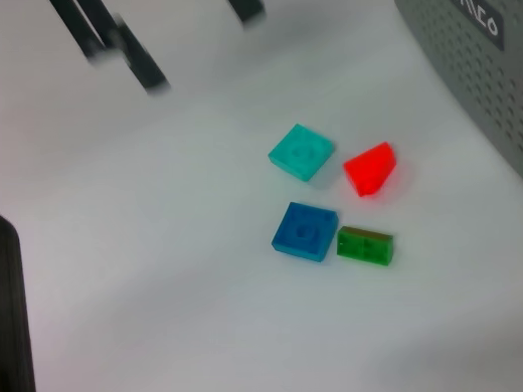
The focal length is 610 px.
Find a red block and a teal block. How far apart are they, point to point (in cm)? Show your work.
Red block: at (372, 169), depth: about 37.6 cm
Teal block: at (302, 153), depth: about 40.4 cm
Difference in the image plane: about 4.5 cm
Depth difference = 40.4 - 37.6 = 2.8 cm
Total distance = sqrt(difference in the image plane^2 + depth difference^2) = sqrt(4.5^2 + 2.8^2) = 5.3 cm
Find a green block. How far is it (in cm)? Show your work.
Pixel: (363, 246)
Edges: (337, 240), (392, 251)
Apparent size = sqrt((392 - 337)^2 + (251 - 240)^2) = 56 px
Actual size: about 3.4 cm
Distance from the camera = focal length * actual size / apparent size = 610 * 3.4 / 56 = 37.0 cm
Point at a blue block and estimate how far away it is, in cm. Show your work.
Pixel: (304, 231)
Edges: (281, 222), (332, 239)
Apparent size = sqrt((332 - 281)^2 + (239 - 222)^2) = 54 px
Actual size: about 3.4 cm
Distance from the camera = focal length * actual size / apparent size = 610 * 3.4 / 54 = 38.4 cm
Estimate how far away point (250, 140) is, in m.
0.436
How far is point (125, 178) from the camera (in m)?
0.447
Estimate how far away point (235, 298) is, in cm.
36.7
